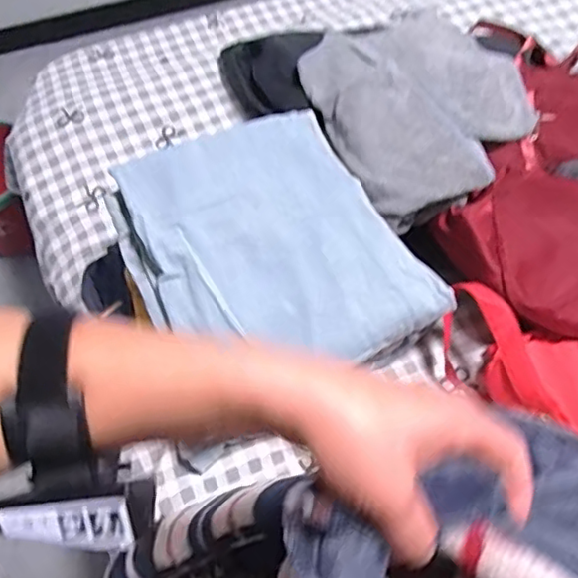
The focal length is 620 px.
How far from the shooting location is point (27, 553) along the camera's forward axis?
105.4 cm

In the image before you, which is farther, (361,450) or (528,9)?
(528,9)

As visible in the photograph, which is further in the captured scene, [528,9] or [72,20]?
[72,20]

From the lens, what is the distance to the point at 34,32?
1341 mm

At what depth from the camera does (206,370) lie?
10.33 inches

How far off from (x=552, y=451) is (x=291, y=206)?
414 mm

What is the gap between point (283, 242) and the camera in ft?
2.140

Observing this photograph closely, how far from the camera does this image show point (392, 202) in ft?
2.369

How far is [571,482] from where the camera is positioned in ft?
0.950

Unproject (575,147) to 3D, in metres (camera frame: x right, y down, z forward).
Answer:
(0.390, -0.192, 0.848)

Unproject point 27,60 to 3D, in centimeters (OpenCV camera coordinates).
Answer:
(-57.9, -50.6, 135.2)

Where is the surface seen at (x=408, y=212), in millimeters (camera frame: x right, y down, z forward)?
(140, -90, 726)

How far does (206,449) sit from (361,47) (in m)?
0.561

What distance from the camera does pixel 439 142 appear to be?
2.393 ft

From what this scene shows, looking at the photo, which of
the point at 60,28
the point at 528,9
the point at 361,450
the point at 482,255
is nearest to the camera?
the point at 361,450

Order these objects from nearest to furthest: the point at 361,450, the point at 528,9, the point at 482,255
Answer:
1. the point at 361,450
2. the point at 482,255
3. the point at 528,9

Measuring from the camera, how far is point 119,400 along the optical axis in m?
0.256

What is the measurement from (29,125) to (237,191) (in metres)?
0.414

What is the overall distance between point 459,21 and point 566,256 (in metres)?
0.484

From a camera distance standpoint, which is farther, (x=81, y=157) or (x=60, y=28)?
(x=60, y=28)

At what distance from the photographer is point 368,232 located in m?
0.669

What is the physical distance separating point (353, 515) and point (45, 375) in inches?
5.71

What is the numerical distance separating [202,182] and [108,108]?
328 mm
